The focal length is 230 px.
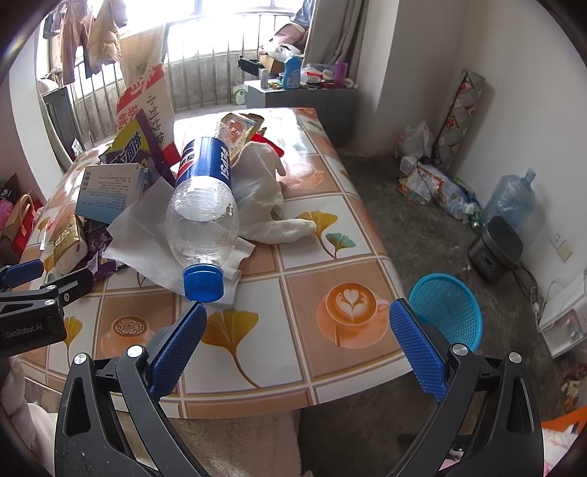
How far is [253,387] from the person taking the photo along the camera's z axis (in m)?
0.129

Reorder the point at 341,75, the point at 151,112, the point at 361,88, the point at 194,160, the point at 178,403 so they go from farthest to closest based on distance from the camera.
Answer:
1. the point at 361,88
2. the point at 341,75
3. the point at 151,112
4. the point at 194,160
5. the point at 178,403

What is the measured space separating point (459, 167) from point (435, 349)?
1.588m

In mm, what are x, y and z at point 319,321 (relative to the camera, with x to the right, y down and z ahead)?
(14, 61, 165)

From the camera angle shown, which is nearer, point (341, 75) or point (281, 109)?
point (281, 109)

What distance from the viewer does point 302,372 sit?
0.139 m

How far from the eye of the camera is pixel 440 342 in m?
0.070

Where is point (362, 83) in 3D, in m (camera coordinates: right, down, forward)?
(0.366, -0.943, 1.068)

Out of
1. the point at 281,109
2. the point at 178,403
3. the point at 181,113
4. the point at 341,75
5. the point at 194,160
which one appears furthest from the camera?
the point at 181,113

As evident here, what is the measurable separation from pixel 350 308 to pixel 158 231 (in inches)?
7.68

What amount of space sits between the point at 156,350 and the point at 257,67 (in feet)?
6.224

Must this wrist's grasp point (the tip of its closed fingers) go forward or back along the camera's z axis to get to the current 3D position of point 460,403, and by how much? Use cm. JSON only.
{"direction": "back", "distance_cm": 9.0}

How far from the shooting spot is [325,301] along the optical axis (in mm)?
176

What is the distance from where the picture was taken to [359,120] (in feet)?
3.930

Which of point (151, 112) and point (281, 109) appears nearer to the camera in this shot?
point (151, 112)

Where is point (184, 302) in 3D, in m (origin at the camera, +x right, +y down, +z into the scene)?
(-0.098, 0.052, 0.166)

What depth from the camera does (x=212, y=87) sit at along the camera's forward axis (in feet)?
5.558

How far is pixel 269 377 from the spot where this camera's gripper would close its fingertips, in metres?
0.063

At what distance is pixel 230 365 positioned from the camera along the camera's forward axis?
138 millimetres

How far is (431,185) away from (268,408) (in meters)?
1.211

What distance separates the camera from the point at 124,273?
17.4cm

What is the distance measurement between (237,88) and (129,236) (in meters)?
2.203

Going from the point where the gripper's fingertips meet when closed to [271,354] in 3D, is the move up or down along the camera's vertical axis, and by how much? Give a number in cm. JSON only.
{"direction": "down", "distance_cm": 4.5}

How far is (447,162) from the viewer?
3.825 feet

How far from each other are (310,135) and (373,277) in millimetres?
291

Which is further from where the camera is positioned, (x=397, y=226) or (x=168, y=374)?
(x=397, y=226)

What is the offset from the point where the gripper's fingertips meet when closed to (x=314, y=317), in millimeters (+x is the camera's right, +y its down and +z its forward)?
(9, 22, 38)
